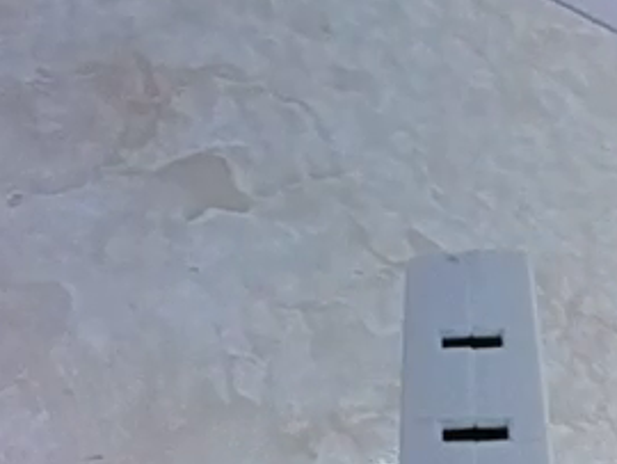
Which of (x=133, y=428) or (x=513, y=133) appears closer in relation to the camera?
(x=133, y=428)

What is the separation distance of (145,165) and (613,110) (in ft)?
1.07

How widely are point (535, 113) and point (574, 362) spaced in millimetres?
148

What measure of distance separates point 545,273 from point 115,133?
230 millimetres

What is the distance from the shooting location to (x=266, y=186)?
34.1 cm

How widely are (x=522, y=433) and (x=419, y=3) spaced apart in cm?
38.0

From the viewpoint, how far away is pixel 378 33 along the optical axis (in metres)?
0.41

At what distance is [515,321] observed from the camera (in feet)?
0.31

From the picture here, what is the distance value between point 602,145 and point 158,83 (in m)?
0.29

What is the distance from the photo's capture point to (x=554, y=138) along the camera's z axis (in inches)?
17.84

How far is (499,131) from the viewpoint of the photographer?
42.9cm

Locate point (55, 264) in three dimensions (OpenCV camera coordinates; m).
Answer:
(-0.091, 0.013, 0.282)

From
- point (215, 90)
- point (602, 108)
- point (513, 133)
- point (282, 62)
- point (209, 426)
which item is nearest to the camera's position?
point (209, 426)

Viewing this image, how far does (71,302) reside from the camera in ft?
0.93

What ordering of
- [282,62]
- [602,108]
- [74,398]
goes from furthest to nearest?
1. [602,108]
2. [282,62]
3. [74,398]

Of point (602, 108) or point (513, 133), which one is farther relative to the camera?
point (602, 108)

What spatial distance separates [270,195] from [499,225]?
13.0cm

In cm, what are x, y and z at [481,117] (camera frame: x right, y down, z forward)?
(9.3, -6.1, 42.6)

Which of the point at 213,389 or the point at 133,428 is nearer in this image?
the point at 133,428

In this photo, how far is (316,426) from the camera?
0.31m

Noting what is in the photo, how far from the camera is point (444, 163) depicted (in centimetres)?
39.9

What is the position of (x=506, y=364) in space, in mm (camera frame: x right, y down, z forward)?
(22, 15, 89)

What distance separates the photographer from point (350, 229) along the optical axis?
1.168 feet
